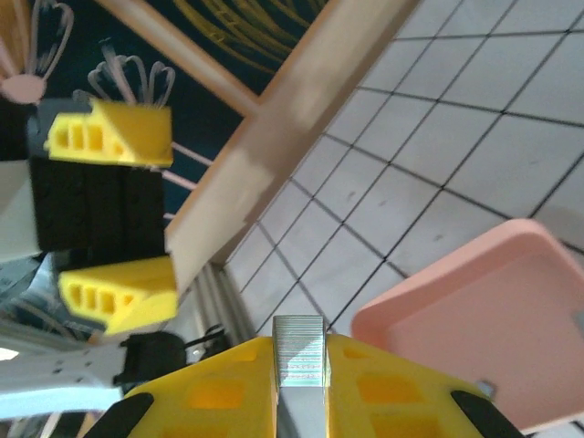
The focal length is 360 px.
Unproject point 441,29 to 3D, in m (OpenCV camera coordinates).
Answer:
(0.224, -0.290, 0.535)

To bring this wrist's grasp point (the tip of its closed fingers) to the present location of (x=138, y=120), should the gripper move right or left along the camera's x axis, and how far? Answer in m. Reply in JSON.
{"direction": "left", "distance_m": 0.067}

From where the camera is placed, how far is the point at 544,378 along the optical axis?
24.6 centimetres

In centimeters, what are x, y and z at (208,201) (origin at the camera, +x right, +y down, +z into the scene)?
(-16.3, -4.3, 70.9)

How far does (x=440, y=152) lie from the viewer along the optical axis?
0.419 metres

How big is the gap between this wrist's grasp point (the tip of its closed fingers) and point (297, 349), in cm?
0.8

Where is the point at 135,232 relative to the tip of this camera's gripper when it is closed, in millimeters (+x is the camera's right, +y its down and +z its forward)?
(-96, -29, 123)

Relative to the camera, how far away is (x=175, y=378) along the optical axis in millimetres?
69

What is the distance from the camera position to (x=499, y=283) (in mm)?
300

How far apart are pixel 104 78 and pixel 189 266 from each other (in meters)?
0.378

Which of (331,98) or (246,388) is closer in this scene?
(246,388)

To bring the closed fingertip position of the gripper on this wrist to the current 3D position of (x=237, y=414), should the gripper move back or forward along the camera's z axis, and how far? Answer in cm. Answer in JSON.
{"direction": "back", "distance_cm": 3.6}

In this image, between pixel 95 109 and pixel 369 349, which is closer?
pixel 369 349

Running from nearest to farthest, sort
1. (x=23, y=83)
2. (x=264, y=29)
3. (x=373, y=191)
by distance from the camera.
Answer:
(x=373, y=191) < (x=23, y=83) < (x=264, y=29)

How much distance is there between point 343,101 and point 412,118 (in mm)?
196

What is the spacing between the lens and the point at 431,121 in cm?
45.5

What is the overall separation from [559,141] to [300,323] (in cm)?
34.7

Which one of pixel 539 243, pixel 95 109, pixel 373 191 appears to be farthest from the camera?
pixel 373 191

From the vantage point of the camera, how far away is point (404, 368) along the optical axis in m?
0.070

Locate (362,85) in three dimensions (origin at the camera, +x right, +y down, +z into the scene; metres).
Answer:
(0.124, -0.241, 0.629)

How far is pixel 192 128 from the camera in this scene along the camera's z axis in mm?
644

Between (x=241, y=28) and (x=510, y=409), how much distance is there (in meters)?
0.630

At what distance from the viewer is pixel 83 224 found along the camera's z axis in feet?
0.647

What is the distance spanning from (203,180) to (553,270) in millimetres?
567

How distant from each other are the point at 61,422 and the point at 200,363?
875 mm

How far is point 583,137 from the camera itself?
1.007 ft

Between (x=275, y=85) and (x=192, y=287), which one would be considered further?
(x=192, y=287)
